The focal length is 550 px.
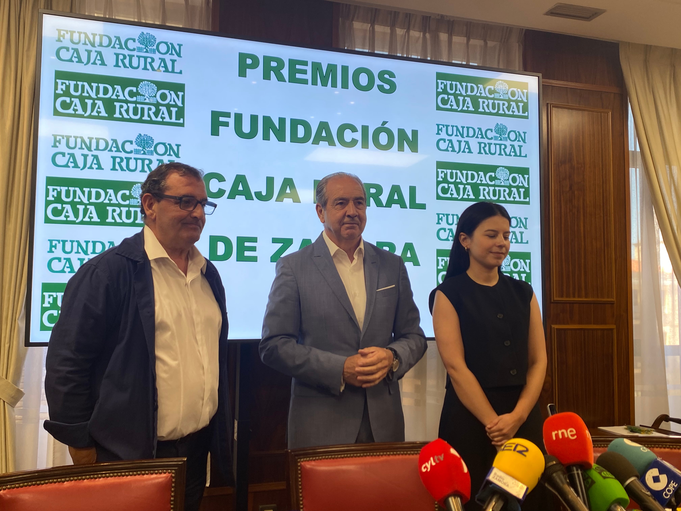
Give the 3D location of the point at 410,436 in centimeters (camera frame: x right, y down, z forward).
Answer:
(44, 113, 344)

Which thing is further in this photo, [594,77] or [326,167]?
[594,77]

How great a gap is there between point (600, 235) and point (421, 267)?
152cm

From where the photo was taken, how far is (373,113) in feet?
10.1

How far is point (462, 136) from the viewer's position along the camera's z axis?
325 cm

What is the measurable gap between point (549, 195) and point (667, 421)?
5.82 feet

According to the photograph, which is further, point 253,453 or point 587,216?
point 587,216

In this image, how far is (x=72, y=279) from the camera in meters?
1.88

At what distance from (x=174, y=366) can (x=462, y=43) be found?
3.06m

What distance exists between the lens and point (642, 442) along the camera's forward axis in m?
1.56

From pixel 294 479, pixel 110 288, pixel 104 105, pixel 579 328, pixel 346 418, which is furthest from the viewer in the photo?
pixel 579 328

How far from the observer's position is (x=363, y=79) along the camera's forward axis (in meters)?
3.09

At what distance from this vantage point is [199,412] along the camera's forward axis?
2.00 m

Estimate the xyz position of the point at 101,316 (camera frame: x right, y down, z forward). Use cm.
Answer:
(-81, 21, 186)

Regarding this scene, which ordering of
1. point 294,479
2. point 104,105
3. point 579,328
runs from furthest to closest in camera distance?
point 579,328 → point 104,105 → point 294,479

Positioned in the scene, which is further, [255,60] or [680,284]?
[680,284]

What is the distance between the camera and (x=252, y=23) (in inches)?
132

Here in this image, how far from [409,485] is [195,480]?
89cm

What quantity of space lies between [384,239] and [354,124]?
2.17 ft

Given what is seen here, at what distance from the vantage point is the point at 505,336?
2369 mm

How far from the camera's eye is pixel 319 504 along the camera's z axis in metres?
1.52

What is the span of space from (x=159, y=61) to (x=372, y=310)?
1.66 m

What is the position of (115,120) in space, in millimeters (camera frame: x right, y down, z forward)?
(-1104, -662, 2689)
